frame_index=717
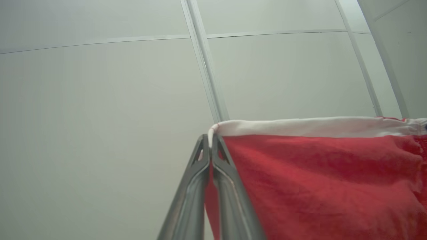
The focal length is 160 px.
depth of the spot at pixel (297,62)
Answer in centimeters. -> 85.9
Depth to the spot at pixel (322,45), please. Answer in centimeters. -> 92.3
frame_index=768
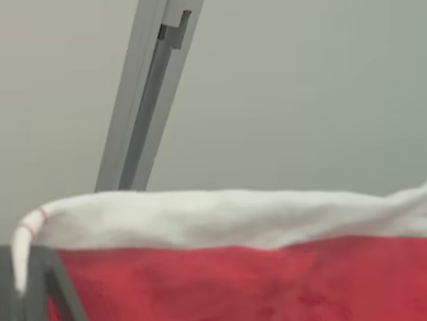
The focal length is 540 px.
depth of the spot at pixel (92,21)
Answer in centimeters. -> 46.7
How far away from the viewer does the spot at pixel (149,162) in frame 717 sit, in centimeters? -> 57.1
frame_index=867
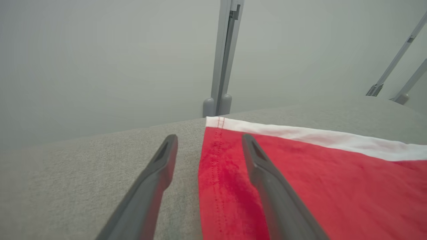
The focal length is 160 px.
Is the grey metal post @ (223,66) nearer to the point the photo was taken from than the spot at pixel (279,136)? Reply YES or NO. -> NO.
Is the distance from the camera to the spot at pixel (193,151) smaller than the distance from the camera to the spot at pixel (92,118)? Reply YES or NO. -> YES.
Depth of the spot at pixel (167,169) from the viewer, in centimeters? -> 8.3
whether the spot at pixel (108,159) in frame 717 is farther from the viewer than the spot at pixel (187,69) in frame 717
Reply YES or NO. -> NO.
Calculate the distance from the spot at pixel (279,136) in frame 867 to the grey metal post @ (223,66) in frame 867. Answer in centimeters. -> 40.9
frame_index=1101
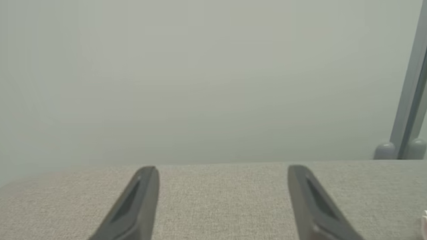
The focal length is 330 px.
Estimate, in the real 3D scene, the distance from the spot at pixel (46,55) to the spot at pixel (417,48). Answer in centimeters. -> 70.2
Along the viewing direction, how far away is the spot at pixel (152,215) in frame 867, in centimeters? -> 6.6
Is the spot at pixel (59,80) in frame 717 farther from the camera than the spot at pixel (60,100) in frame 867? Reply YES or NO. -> YES.
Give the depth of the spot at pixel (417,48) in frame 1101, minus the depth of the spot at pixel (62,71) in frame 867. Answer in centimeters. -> 24.7
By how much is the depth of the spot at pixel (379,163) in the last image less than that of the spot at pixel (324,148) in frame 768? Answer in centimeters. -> 31.8
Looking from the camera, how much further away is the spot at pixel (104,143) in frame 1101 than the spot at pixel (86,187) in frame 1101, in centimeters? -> 33.2
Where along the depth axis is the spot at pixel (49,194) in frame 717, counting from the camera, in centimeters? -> 46.6
